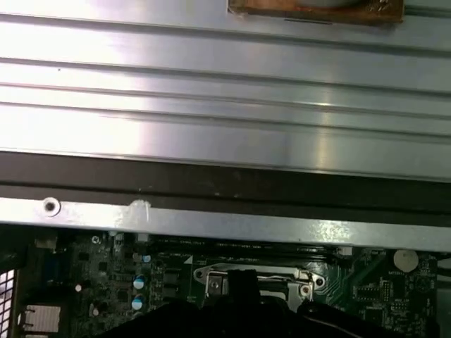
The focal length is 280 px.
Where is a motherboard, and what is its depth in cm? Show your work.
Position in the image: (110, 277)
Endpoints: (40, 284), (435, 284)
Size in the image = 435 - 40 = 395 px
Real size ≈ 30.7 cm
Depth = focal length · real size / size in the image = 280 · 30.7 / 395 = 21.8 cm
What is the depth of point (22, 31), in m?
0.243
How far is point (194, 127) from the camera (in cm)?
24.5
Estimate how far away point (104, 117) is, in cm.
24.1
